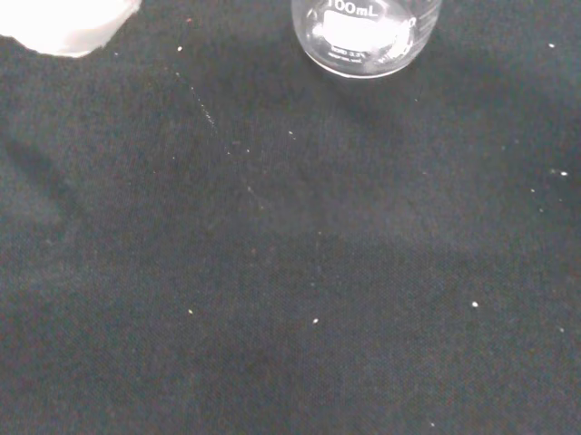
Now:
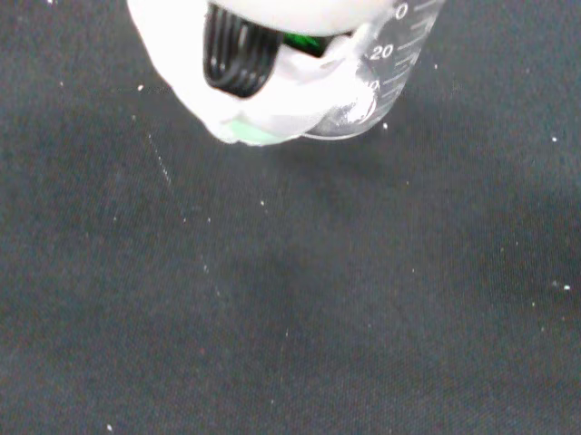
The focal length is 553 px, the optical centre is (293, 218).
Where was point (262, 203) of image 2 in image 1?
[291, 132]
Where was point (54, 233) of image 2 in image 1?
[129, 173]
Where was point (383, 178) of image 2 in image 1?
[393, 99]
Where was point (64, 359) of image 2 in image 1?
[149, 265]
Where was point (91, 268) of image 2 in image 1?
[160, 197]
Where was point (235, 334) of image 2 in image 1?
[278, 237]
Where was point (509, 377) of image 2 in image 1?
[511, 251]
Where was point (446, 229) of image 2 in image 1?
[451, 136]
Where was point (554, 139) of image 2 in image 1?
[550, 44]
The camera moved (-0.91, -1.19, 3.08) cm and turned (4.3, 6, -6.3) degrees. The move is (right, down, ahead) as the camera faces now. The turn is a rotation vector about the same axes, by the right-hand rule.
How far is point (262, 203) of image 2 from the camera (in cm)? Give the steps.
Match in image 1: (291, 132)
Lens distortion: small
Corrected for the turn = (291, 132) rotated by (-4.3, -6, 6.3) degrees = (240, 171)
Shift in y = 171 - 203 = -32 px
Pixels from centre = 171 - 218 = -47 px
Depth = (focal length * move down - pixels from centre * move ahead) / shift = (553 * (-1.19) - (-47) * 3.08) / (-32) = (-658.07 - (-144.76)) / (-32) = -513.31 / (-32) = 16.0 cm
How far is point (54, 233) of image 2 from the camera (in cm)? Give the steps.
Match in image 1: (129, 173)
Lens distortion: small
Corrected for the turn = (129, 173) rotated by (-4.3, -6, 6.3) degrees = (69, 192)
Shift in y = 192 - 233 = -41 px
Pixels from centre = 192 - 218 = -26 px
Depth = (focal length * move down - pixels from centre * move ahead) / shift = (553 * (-1.19) - (-26) * 3.08) / (-41) = (-658.07 - (-80.08)) / (-41) = -577.99 / (-41) = 14.1 cm
